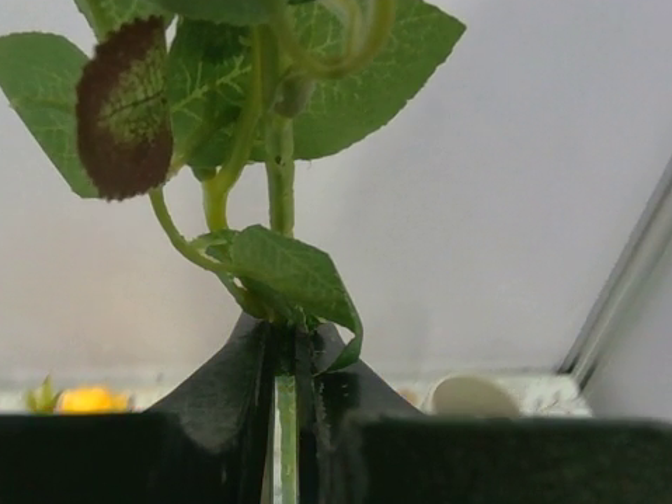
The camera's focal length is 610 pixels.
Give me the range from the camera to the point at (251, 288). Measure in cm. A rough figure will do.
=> 12 centimeters
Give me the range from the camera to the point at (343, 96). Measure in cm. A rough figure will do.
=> 11 centimeters
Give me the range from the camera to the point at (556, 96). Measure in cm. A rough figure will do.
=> 52 centimeters
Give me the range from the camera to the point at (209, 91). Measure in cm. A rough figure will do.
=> 10 centimeters
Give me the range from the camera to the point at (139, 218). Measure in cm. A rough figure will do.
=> 55 centimeters
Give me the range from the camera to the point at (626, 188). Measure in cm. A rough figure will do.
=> 60 centimeters
